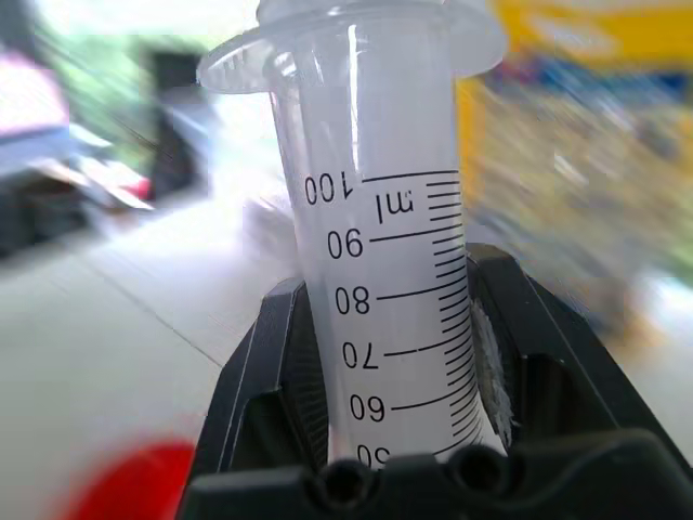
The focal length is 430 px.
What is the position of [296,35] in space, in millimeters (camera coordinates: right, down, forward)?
(-8, -40, 76)

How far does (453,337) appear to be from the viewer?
82 millimetres

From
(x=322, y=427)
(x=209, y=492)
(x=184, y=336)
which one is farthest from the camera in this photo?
(x=184, y=336)

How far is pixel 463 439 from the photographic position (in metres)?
0.086

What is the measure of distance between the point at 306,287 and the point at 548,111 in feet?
1.035

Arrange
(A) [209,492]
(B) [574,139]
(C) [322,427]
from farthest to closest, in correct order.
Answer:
(B) [574,139], (C) [322,427], (A) [209,492]

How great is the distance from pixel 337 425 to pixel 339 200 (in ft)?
0.150

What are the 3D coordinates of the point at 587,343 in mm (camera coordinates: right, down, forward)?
(36, 12, 62)

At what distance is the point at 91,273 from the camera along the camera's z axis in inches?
20.69

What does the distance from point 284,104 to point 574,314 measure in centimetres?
6.2

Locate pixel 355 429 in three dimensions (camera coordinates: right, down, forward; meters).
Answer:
(0.003, 0.034, 0.085)

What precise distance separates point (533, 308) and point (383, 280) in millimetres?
25

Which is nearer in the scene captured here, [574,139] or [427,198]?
[427,198]

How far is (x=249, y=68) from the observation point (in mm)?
87

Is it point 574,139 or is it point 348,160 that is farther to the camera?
point 574,139

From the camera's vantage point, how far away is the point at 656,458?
0.174 feet

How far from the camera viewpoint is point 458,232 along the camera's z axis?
80 millimetres

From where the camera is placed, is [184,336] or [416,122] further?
[184,336]

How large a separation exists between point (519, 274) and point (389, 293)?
2.3cm

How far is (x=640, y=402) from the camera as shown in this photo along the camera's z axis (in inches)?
2.46

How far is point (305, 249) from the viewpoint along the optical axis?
3.28 inches

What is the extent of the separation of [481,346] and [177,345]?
395 mm

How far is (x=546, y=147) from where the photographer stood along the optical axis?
33.2 centimetres
